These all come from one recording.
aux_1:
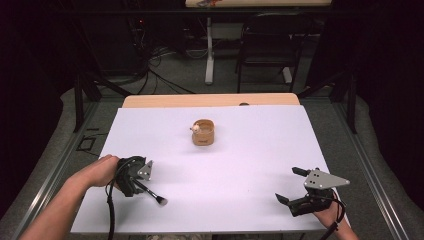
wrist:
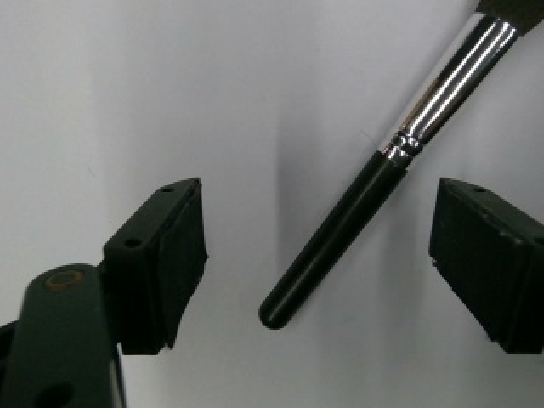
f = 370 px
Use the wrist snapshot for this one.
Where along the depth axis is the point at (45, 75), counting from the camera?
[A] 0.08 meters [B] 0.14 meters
B
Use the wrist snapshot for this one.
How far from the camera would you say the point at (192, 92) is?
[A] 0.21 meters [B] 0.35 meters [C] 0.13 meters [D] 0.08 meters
C
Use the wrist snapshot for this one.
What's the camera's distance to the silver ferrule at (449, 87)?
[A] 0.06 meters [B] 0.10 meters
B
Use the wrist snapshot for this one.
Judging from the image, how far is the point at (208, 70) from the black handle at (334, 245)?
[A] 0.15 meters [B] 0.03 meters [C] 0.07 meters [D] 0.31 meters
C
